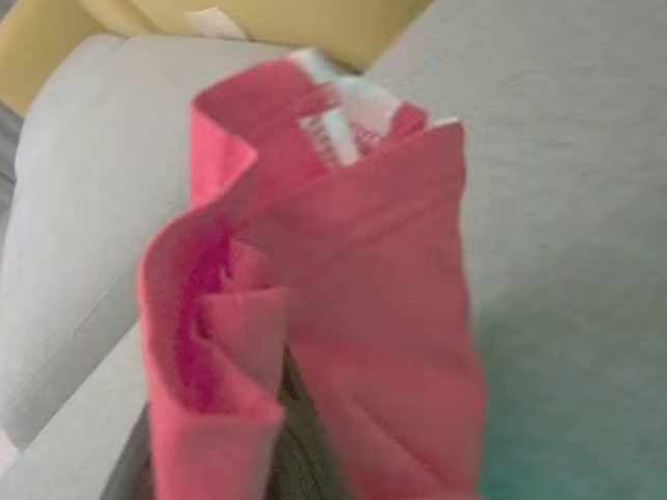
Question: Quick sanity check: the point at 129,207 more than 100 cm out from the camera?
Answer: no

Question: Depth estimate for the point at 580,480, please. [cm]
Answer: 13.4 cm

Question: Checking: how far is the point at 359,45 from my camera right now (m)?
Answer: 0.535 m

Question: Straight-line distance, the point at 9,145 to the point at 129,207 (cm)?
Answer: 323.3 cm

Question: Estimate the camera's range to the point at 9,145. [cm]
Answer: 306.5 cm

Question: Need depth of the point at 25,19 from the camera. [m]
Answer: 2.200 m

